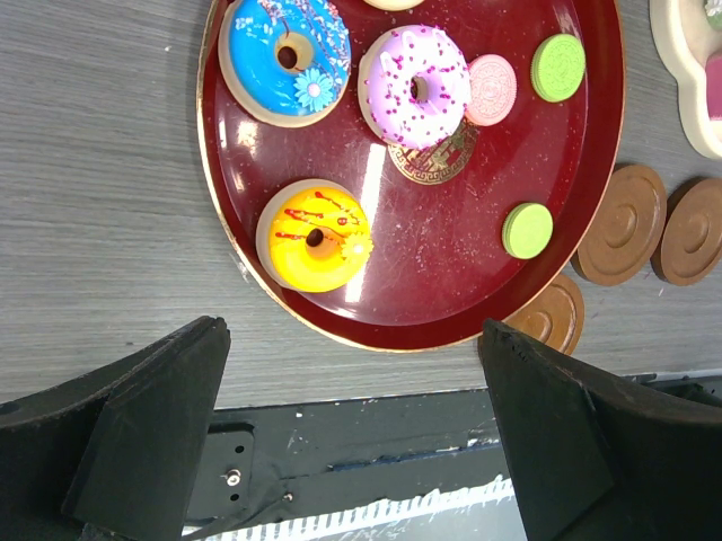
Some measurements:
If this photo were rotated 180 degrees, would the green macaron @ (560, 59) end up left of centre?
Yes
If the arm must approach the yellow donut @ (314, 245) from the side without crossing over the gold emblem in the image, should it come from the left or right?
Left
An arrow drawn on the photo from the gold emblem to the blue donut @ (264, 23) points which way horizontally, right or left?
Left
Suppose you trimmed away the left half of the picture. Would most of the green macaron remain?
Yes
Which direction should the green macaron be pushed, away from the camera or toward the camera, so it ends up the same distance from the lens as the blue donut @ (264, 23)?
Toward the camera
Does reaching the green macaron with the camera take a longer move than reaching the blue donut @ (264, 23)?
Yes
